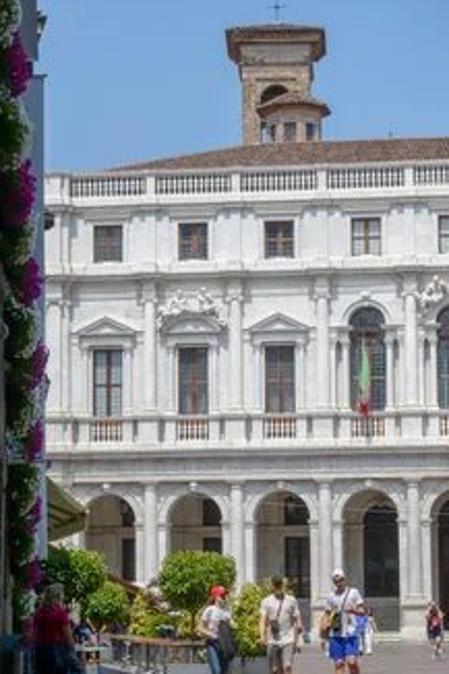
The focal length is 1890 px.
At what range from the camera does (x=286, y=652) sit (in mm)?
21119

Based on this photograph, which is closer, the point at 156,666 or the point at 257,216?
the point at 156,666

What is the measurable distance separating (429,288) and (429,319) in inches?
37.6

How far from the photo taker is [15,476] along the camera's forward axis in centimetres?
2125

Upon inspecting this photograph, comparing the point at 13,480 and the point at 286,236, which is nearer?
the point at 13,480

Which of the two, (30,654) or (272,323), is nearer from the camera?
(30,654)

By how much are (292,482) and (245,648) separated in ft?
95.5

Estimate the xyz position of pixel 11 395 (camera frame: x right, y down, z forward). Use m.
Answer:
(-2.33, 0.65, 20.82)

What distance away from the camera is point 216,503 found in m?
57.7

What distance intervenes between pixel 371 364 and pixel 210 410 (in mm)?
5074

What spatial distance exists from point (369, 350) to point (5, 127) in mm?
39816

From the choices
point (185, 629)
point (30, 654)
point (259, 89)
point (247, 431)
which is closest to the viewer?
point (30, 654)

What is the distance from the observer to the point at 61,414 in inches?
2256

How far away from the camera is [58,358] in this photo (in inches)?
2282

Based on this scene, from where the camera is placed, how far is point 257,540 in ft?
193

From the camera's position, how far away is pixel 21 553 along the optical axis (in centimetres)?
2175

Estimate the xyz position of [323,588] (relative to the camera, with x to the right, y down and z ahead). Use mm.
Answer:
(2876, 7276, 54795)

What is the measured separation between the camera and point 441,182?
57.2 metres

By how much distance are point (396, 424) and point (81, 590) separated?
2416 centimetres

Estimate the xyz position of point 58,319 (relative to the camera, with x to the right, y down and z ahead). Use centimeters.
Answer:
(-505, -54, 5794)

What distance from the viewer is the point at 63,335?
57.9 meters

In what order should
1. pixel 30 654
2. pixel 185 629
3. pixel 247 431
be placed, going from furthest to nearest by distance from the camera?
pixel 247 431 → pixel 185 629 → pixel 30 654

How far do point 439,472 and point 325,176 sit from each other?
968 cm
